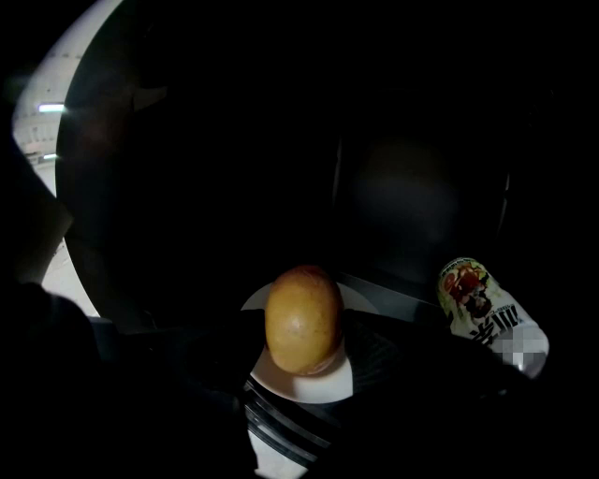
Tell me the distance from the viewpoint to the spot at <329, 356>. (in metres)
0.084m
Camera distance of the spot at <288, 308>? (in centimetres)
8.7cm
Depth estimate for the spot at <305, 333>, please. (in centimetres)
7.9cm
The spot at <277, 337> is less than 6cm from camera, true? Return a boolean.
False
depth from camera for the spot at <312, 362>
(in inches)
3.1in
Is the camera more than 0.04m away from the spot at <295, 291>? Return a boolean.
True
